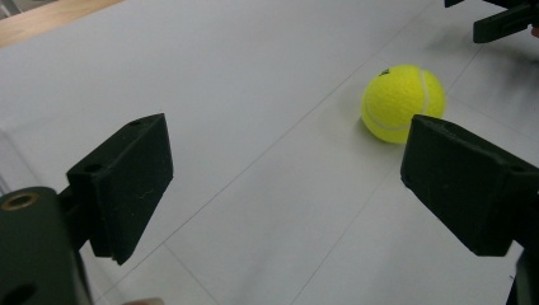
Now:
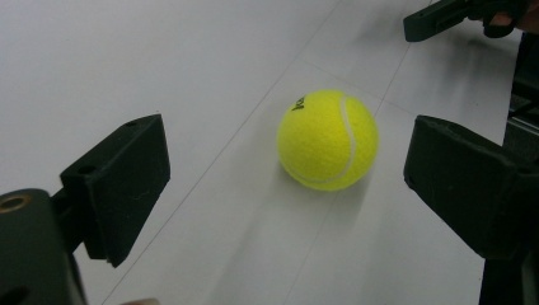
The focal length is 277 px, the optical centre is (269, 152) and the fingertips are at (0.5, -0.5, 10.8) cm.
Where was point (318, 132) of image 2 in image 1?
[400, 87]
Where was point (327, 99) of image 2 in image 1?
[409, 68]
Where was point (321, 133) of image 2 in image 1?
[402, 88]
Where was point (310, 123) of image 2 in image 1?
[395, 81]
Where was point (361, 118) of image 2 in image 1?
[434, 82]
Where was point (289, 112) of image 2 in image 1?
[375, 77]
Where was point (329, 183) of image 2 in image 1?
[403, 130]
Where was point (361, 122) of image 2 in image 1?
[434, 85]
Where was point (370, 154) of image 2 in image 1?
[439, 111]
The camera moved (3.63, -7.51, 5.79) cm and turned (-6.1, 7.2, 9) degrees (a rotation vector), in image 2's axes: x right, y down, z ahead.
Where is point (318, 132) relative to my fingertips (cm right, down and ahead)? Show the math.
Match in image 1: (400, 87)
Lens distortion: small
With the camera's turn undone = (400, 87) rotated by (6.1, -7.2, -9) degrees = (350, 42)
Shift in y = 42 - 132 = -90 px
Pixels from centre = 42 - 152 = -110 px
Depth = (focal length * move down - pixels from centre * move ahead) / shift = (277 * (-7.51) - (-110) * 5.79) / (-90) = (-2080.27 - (-636.9)) / (-90) = -1443.37 / (-90) = 16.0 cm
Right of the camera = (x - centre x) * depth / focal length = (318 - 269) * 16.0 / 277 = 2.8 cm
Down from the camera = (y - centre y) * depth / focal length = (132 - 152) * 16.0 / 277 = -1.2 cm
Offset = (right, down, depth) - fingertips = (2.8, -1.2, 16.0) - (0.5, -0.5, 10.8) = (2.3, -0.7, 5.2) cm
If I closed now, would that point be between the fingertips? no
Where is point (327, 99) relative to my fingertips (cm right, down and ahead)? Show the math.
Match in image 1: (409, 68)
Lens distortion: small
With the camera's turn undone = (409, 68) rotated by (6.1, -7.2, -9) degrees = (356, 22)
Shift in y = 22 - 99 = -77 px
Pixels from centre = 22 - 152 = -130 px
Depth = (focal length * move down - pixels from centre * move ahead) / shift = (277 * (-7.51) - (-130) * 5.79) / (-77) = (-2080.27 - (-752.7)) / (-77) = -1327.57 / (-77) = 17.2 cm
Right of the camera = (x - centre x) * depth / focal length = (327 - 269) * 17.2 / 277 = 3.6 cm
Down from the camera = (y - centre y) * depth / focal length = (99 - 152) * 17.2 / 277 = -3.3 cm
Offset = (right, down, depth) - fingertips = (3.6, -3.3, 17.2) - (0.5, -0.5, 10.8) = (3.1, -2.8, 6.4) cm
If I closed now, would that point be between the fingertips? no
